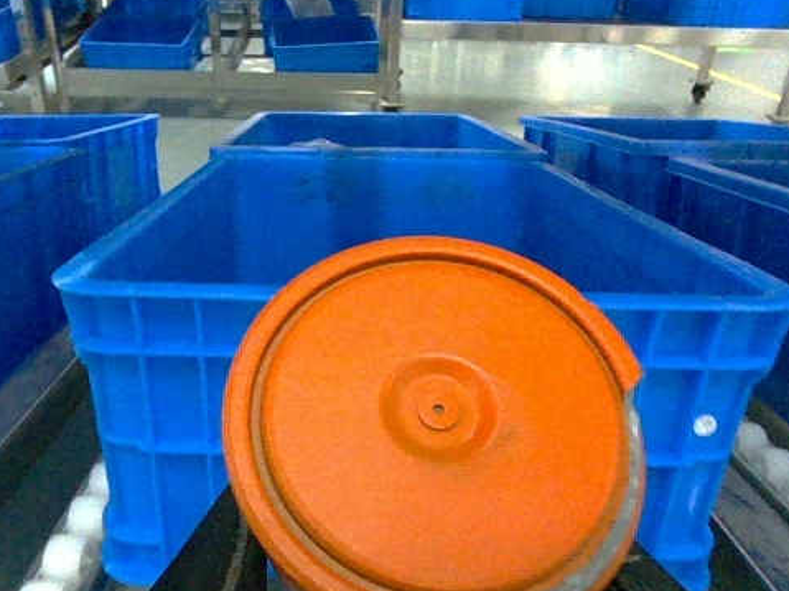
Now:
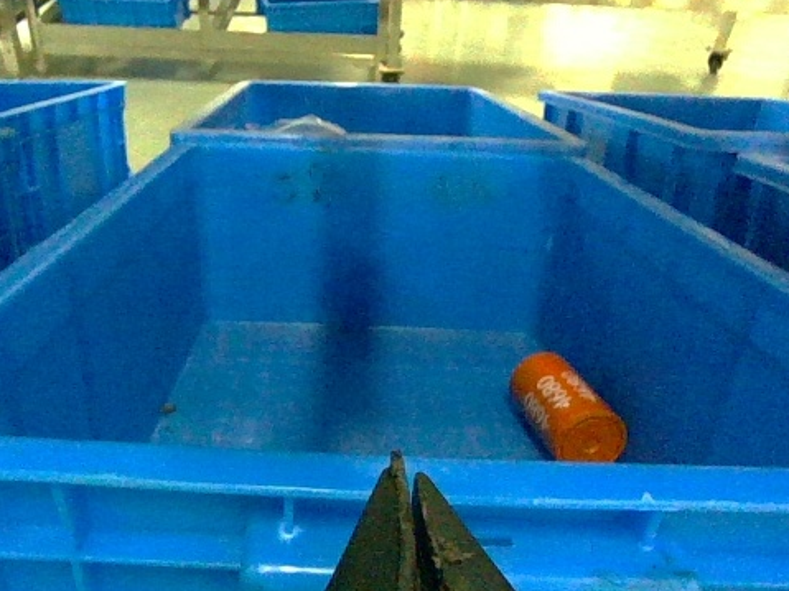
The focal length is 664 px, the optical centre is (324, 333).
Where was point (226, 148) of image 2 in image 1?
[257, 159]
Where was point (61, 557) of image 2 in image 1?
[193, 354]
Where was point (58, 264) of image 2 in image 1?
[155, 221]
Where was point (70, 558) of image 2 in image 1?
[198, 355]
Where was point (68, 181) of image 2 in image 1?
[114, 196]
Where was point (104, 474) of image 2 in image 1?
[225, 294]
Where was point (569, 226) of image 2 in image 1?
[532, 215]
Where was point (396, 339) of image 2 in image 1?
hidden
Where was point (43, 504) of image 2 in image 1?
[182, 323]
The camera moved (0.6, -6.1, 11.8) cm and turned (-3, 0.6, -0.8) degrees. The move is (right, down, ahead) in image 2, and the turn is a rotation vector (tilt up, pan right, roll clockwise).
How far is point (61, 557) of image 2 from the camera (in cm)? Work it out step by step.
Same point in image 1: (193, 354)
Lens distortion: small
Corrected for the turn = (193, 354) rotated by (3, -0.6, 0.8) degrees = (186, 317)
Parallax in y = 317 - 557 = -240 px
Pixels from centre = 317 - 333 = -16 px
Depth = (focal length · move down - pixels from centre · move ahead) / parallax = (664 · (-6.1) - (-16) · 11.8) / (-240) = (-4050.4 - (-188.8)) / (-240) = -3861.6 / (-240) = 16.1 cm
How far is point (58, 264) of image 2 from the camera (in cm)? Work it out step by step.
Same point in image 1: (155, 221)
Lens distortion: small
Corrected for the turn = (155, 221) rotated by (3, -0.6, 0.8) degrees = (148, 182)
Parallax in x = 148 - 58 = 90 px
Pixels from centre = 148 - 324 = -176 px
Depth = (focal length · move right - pixels from centre · move ahead) / parallax = (664 · 0.6 - (-176) · 11.8) / 90 = (398.4 - (-2076.8)) / 90 = 2475.2 / 90 = 27.5 cm
